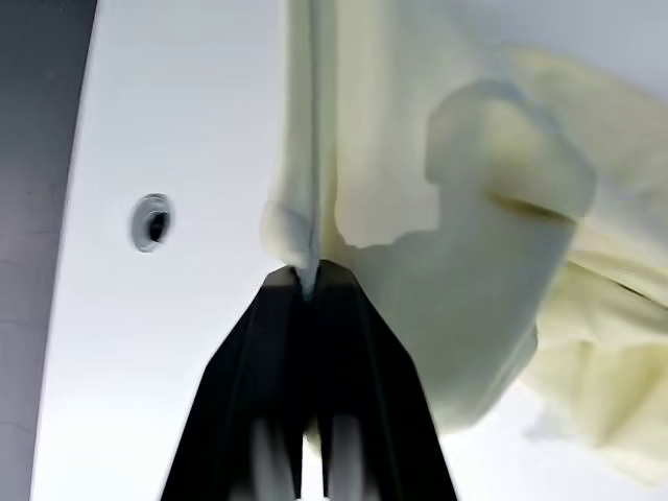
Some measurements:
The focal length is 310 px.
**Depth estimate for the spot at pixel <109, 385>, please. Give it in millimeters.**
322 millimetres

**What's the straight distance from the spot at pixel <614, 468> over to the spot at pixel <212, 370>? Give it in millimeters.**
192 millimetres

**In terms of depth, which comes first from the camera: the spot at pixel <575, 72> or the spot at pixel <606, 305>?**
The spot at pixel <606, 305>

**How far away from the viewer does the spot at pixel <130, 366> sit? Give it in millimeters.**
313 millimetres

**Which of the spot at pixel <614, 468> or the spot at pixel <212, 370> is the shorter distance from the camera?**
The spot at pixel <212, 370>

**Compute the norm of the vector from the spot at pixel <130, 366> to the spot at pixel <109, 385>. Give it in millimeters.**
37 millimetres

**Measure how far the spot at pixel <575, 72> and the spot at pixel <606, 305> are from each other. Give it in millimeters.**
126 millimetres

